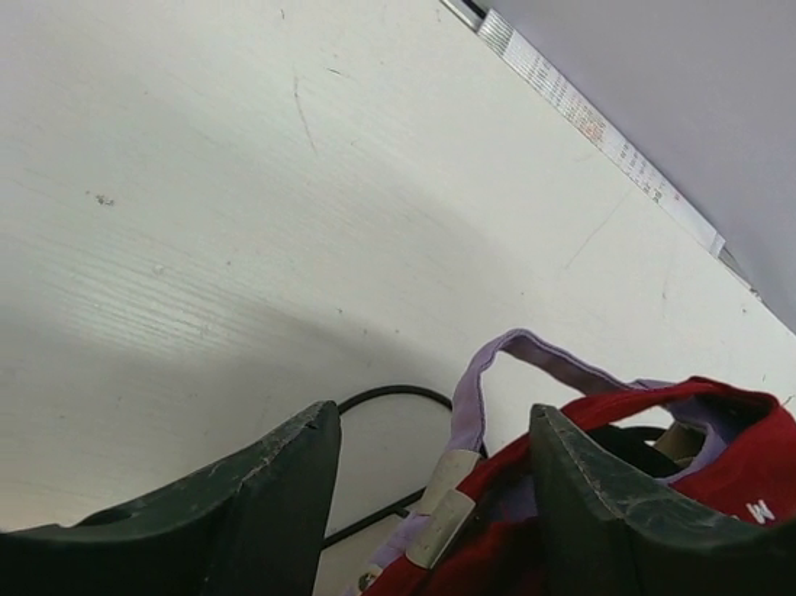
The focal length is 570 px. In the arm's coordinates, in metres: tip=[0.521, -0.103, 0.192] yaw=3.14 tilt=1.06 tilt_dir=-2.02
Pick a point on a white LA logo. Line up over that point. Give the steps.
White LA logo: at (759, 508)
Spot straight below the gripper: (236, 391)
Gap right in the picture ≈ 0.058 m
Gap up in the picture ≈ -0.021 m
Picture right, in the arm's axes = (cos(yaw), sin(yaw)) = (cos(3.14), sin(3.14)) = (-1.000, 0.002)
Picture up, in the arm's axes = (-sin(yaw), cos(yaw)) = (-0.002, -1.000)
Move = gap right × picture right + gap up × picture up = 0.058 × (-1.000, 0.002) + (-0.021) × (-0.002, -1.000) = (-0.058, 0.021) m
New position = tip + move = (0.521, -0.103) + (-0.058, 0.021) = (0.463, -0.082) m
Distance to move = √((-0.058)² + 0.021²) = 0.062 m
Lined up before the move (within 0.02 m)? 0.062 ≥ 0.02, so no
